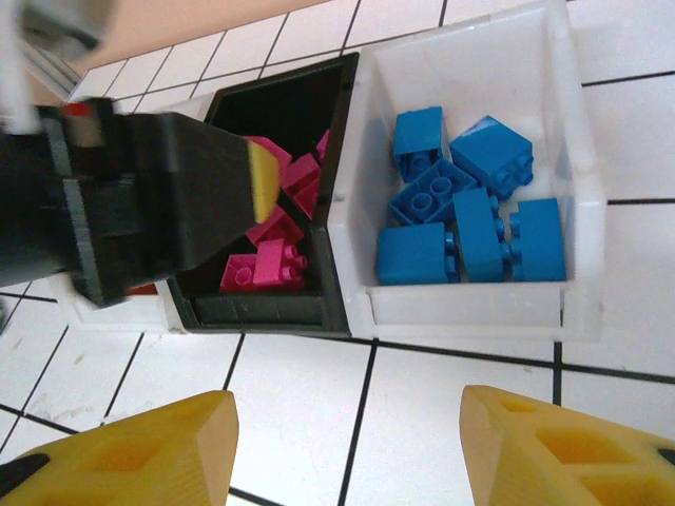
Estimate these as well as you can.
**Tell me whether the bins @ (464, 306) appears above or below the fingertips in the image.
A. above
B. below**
A.

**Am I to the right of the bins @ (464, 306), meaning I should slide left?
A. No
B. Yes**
A.

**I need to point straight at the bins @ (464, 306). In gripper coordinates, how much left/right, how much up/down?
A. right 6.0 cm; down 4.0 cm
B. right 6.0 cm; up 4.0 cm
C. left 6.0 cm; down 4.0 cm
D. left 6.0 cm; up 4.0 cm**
A.

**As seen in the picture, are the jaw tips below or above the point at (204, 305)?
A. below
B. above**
A.

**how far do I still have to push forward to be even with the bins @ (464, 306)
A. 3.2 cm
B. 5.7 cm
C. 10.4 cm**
C.

